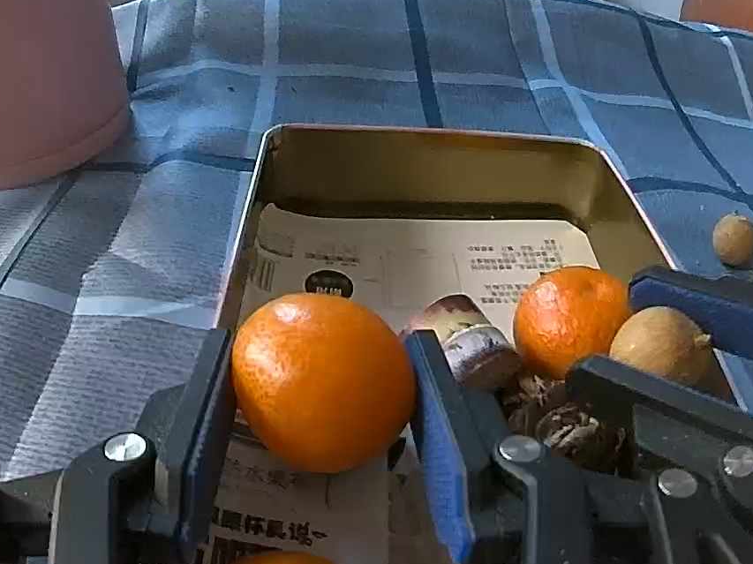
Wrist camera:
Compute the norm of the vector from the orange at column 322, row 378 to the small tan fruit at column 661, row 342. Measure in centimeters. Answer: 7.6 centimeters
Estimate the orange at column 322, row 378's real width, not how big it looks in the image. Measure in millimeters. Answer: Around 33 millimeters, I'd say.
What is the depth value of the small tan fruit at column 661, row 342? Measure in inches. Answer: Depth: 3.9 inches.
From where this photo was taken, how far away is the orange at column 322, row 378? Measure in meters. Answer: 0.094 meters, roughly.
